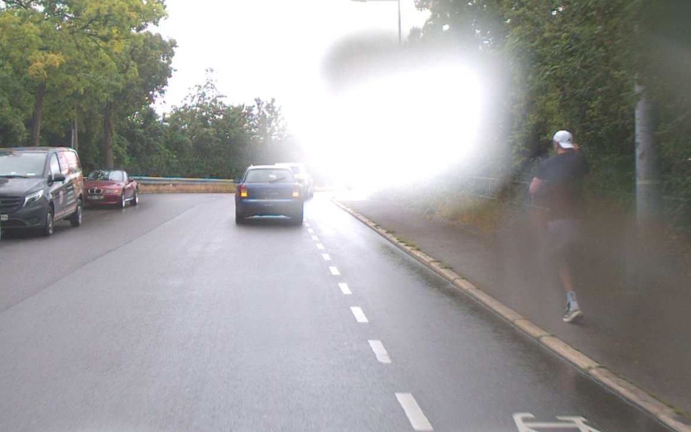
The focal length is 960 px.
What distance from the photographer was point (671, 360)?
308 inches

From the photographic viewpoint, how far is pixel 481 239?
18575 mm

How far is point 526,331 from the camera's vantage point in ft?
30.7

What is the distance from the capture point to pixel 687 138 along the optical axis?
12208 mm

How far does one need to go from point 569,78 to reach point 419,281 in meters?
3.74

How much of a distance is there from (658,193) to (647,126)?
1.93m

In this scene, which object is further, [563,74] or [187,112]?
[187,112]

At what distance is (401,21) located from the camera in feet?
142

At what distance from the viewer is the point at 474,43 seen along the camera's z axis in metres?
22.0

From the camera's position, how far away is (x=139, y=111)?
5123cm

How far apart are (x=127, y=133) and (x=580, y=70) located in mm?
42564

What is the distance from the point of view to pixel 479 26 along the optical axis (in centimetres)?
2133

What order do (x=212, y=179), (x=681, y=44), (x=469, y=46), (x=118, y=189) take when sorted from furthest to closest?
(x=212, y=179)
(x=118, y=189)
(x=469, y=46)
(x=681, y=44)

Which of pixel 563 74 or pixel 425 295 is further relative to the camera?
pixel 563 74

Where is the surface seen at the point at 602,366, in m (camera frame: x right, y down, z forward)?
(1.99, 1.10, 7.64)

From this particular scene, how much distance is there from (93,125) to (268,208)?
83.5ft

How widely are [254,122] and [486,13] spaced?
4081cm

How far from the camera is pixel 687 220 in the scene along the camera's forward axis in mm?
12241

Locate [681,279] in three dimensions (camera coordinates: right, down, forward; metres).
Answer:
(4.10, 0.73, 12.04)

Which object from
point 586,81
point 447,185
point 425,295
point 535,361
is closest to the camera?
point 535,361

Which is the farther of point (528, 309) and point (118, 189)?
point (118, 189)

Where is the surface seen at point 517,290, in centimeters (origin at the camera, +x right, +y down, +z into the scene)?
(213, 88, 1211)

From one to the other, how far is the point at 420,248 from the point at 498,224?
4359mm
